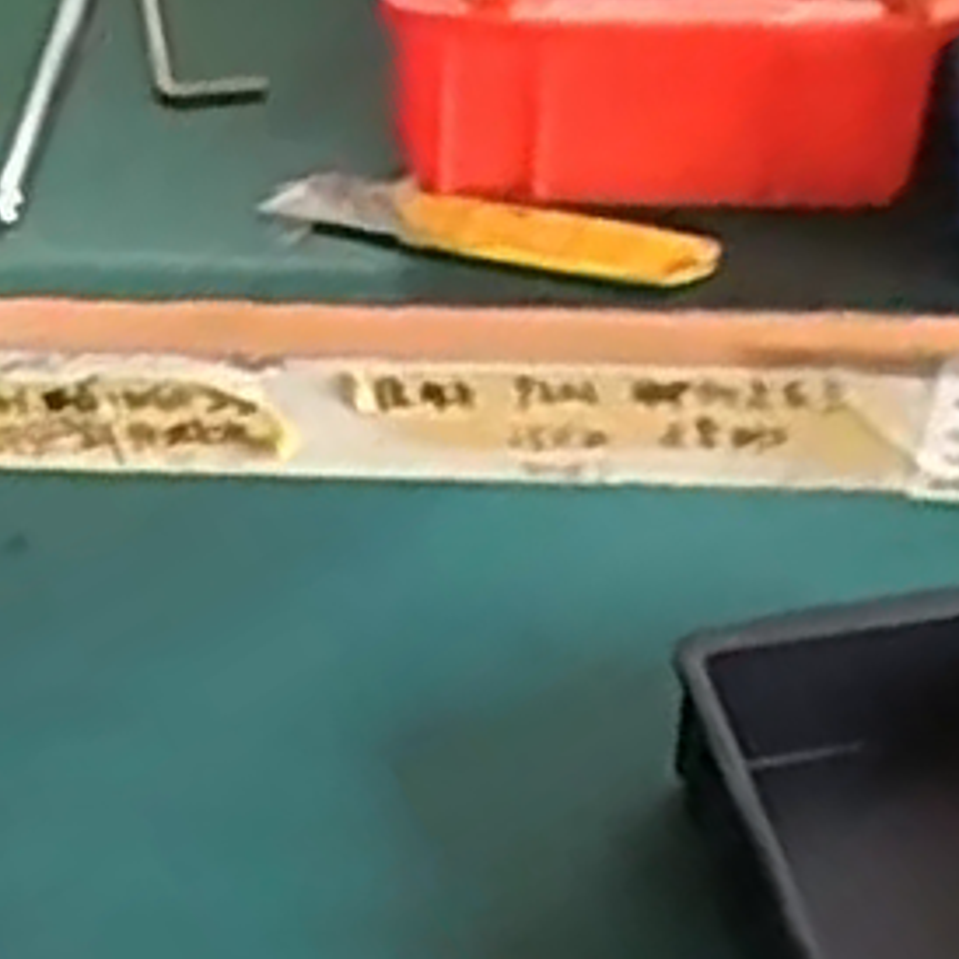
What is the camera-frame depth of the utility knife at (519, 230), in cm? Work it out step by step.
Edge pixels: (270, 193), (714, 271)
Real size parallel to the image plane ≈ 10.6 cm
Size in pixels = √((714 − 270)² + (271 − 193)²) = 451 px
Focal length ≈ 2200 px
Distance from the camera = focal length × real size / size in pixels = 2200 × 10.6 / 451 = 51.7 cm
